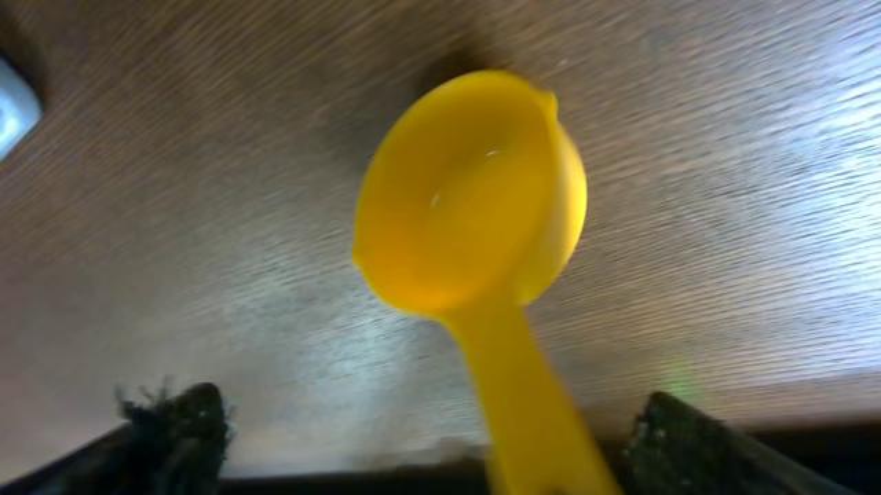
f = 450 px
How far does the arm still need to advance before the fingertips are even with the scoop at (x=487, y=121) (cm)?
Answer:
About 5.3 centimeters.
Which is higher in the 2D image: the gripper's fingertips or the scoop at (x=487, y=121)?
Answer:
The scoop at (x=487, y=121).
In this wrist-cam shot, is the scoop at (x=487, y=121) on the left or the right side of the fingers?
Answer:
Right.
